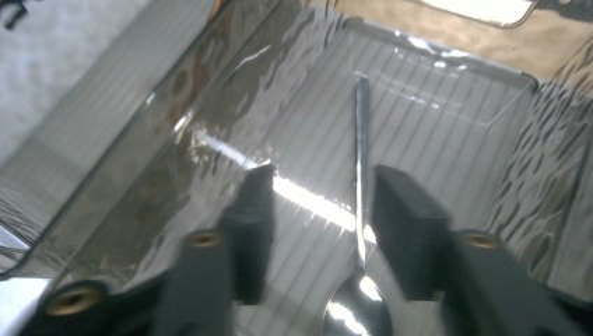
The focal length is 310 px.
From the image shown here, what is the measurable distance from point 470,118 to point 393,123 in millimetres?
51

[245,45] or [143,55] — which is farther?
[143,55]

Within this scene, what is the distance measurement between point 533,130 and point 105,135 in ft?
0.958

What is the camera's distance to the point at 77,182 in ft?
0.722

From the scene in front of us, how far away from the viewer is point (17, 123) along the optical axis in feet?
0.760

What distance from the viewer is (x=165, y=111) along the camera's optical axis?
0.149 meters

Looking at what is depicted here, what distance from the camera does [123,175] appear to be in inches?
5.42

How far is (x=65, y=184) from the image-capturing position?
0.221 metres

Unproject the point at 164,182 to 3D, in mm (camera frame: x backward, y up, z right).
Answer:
(-154, -7, -67)

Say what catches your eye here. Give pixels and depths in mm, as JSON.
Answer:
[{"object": "silver spoon", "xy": [360, 210], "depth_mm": 189}]

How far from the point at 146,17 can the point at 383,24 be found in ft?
0.697

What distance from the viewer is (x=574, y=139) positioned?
12.7cm

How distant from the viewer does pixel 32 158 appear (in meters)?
0.232

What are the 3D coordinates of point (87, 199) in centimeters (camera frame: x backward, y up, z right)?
(-13.2, -1.4, -9.1)

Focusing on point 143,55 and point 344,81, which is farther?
point 143,55

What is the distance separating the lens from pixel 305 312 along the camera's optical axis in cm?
17.0

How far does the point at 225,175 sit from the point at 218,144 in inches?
1.07
